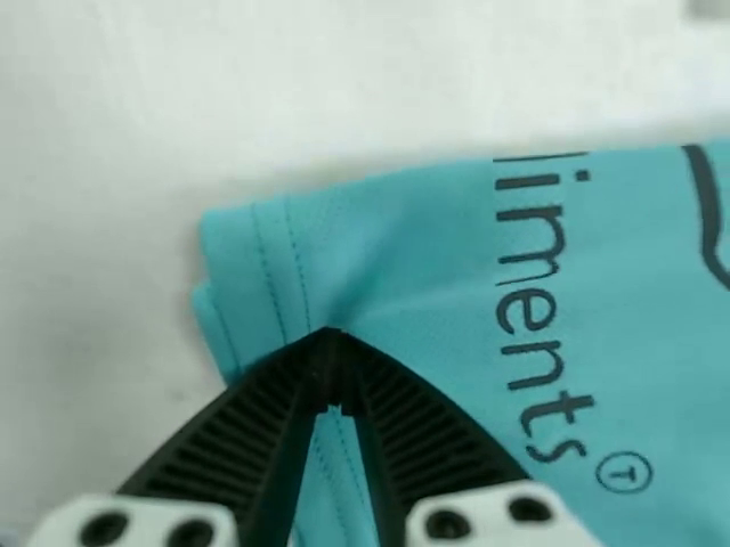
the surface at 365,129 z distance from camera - 0.11 m
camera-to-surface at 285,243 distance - 0.11 m
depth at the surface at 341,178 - 0.11 m
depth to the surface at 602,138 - 0.11 m
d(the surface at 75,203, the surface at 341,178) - 0.06 m
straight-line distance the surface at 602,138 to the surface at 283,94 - 0.07 m
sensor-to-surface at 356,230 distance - 0.12 m
